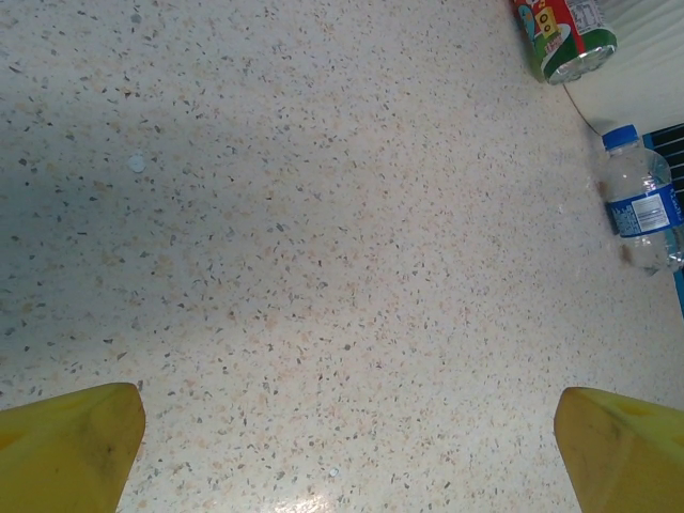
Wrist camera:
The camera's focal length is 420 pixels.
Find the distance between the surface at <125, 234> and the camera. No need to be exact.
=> 173 millimeters
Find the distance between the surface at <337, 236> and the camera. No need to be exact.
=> 237 millimeters
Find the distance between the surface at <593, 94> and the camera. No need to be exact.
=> 438 millimeters
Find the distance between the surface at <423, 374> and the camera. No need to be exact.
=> 255 millimeters
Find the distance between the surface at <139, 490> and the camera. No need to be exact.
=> 159 millimeters
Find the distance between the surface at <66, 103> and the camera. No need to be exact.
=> 169 millimeters
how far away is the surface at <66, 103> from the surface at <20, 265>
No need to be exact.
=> 69 millimeters
